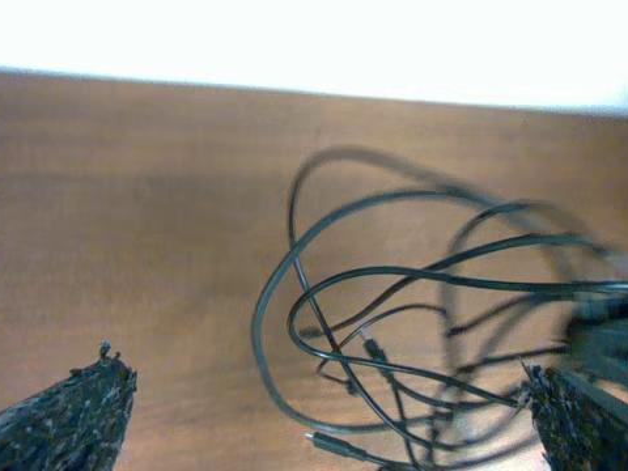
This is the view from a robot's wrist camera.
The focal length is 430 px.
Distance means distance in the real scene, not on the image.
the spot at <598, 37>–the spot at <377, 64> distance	31.9 centimetres.
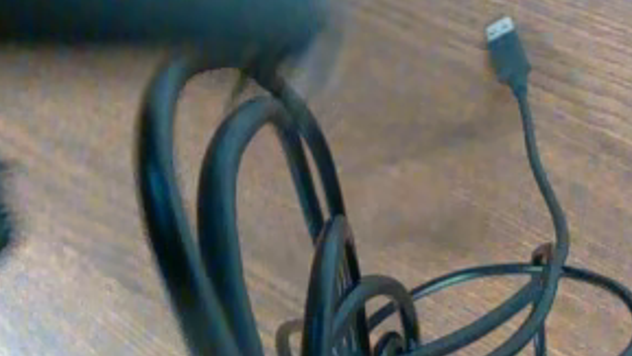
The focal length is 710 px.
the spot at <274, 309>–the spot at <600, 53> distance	18.6 centimetres.
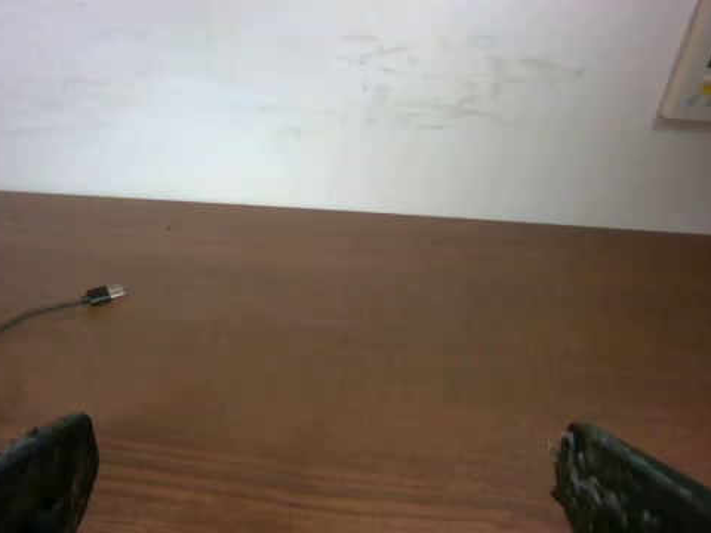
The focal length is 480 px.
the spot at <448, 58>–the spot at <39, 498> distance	55.8 centimetres.
